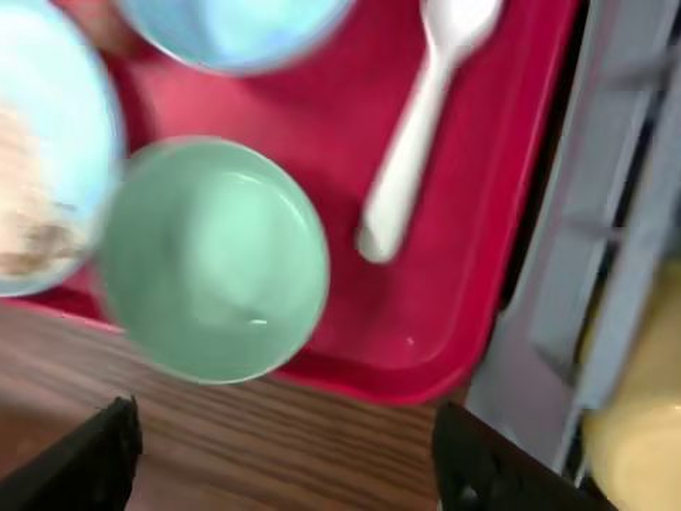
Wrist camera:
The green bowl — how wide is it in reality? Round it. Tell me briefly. 5 inches or so.
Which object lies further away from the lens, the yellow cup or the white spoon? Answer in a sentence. The more distant is the white spoon.
